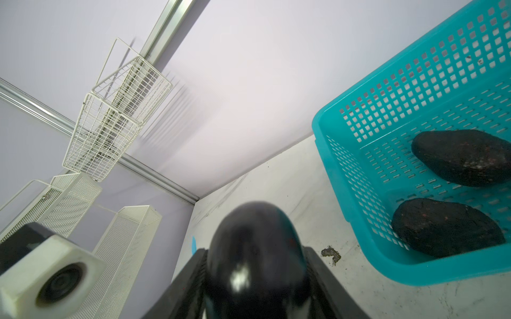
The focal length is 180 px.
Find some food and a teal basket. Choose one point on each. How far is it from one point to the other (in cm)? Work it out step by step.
Food: pixel (446, 154), depth: about 21.1 cm
Teal basket: pixel (442, 87), depth: about 27.9 cm
Difference across the image: about 12.0 cm
Depth difference = 27.9 - 21.1 = 6.8 cm
Straight-line distance = sqrt(difference across the image^2 + depth difference^2) = sqrt(12.0^2 + 6.8^2) = 13.8 cm
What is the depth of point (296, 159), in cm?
46.6
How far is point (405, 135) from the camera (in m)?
0.30
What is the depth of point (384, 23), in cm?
32.9
